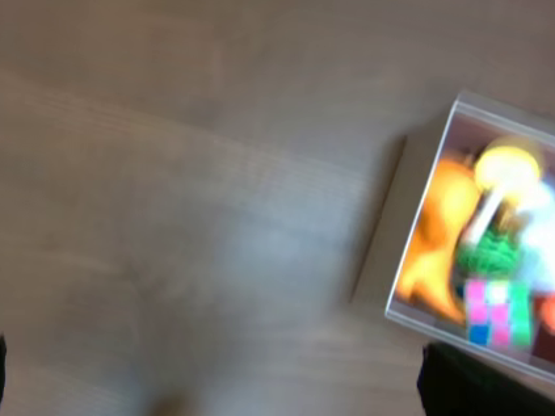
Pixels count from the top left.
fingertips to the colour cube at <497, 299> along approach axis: 9.0 in.
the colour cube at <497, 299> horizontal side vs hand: Right.
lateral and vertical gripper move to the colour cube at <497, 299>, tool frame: 9.9 in to the right and 6.6 in down.
